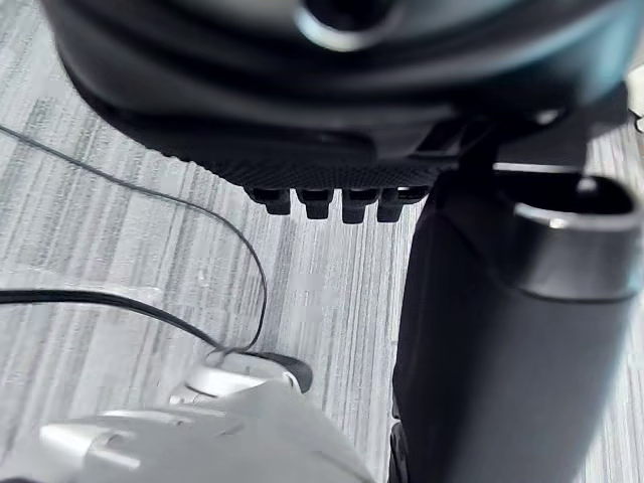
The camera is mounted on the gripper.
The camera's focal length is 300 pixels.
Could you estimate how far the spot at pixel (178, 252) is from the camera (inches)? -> About 22.3 in
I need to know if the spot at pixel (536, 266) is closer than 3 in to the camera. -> Yes
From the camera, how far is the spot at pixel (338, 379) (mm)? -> About 640 mm
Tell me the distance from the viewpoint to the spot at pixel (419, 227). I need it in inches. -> About 2.0 in
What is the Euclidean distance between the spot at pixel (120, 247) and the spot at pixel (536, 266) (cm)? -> About 64.3 cm
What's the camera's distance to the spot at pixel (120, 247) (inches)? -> About 21.0 in
